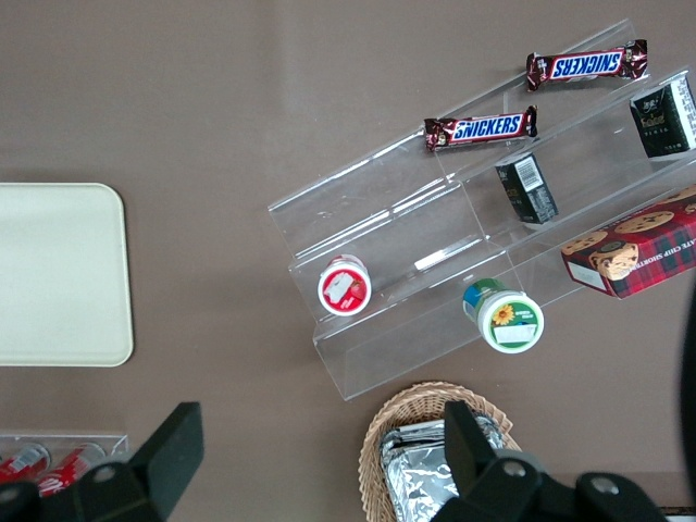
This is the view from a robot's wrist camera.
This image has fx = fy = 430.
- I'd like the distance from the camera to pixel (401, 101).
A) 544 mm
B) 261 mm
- A
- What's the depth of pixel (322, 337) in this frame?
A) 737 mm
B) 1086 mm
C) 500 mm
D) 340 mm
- C
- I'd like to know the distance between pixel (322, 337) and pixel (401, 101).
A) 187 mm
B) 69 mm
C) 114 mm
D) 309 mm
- D
